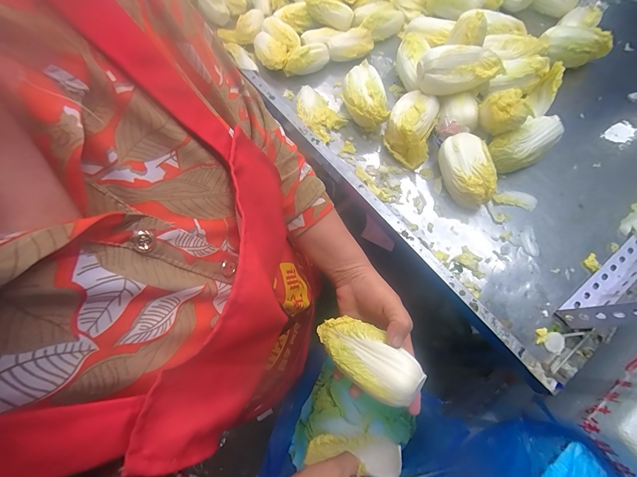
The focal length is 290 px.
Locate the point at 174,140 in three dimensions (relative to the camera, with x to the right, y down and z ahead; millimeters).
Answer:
(-89, -61, 179)

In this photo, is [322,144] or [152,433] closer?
[152,433]

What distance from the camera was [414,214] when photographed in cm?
52.1

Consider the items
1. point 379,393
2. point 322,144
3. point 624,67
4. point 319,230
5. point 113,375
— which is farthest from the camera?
point 624,67

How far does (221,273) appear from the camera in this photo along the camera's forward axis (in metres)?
0.209

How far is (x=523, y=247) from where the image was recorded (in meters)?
0.495

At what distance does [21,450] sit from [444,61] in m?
0.655

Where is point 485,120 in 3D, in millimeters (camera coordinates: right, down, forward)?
(304, -216, 530)

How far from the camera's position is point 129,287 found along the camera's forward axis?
0.155m

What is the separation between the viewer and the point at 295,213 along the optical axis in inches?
13.57

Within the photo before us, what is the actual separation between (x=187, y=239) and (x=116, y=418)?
0.101 meters

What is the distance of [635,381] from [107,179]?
715mm

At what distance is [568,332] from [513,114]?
35.3cm

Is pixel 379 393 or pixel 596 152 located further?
pixel 596 152

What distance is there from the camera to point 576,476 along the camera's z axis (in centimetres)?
40.5

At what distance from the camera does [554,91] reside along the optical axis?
583 mm

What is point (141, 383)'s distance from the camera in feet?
0.532

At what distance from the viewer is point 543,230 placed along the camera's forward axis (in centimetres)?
50.7

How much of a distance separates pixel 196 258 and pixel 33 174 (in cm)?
8.9

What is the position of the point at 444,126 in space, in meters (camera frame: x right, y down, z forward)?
(0.230, -0.204, 0.528)

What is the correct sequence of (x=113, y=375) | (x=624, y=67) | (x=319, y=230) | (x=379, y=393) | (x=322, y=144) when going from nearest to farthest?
(x=113, y=375) < (x=379, y=393) < (x=319, y=230) < (x=322, y=144) < (x=624, y=67)

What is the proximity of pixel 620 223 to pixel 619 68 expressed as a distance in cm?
43.0

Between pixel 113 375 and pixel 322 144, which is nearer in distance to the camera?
pixel 113 375
